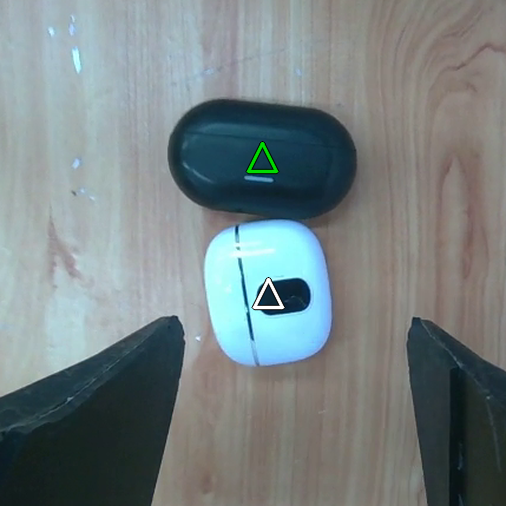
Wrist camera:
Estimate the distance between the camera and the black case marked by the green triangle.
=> ~17.3 cm
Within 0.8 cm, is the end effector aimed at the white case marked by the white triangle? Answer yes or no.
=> No
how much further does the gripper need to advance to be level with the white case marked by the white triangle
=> ~2.8 cm
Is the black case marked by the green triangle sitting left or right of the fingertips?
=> Left
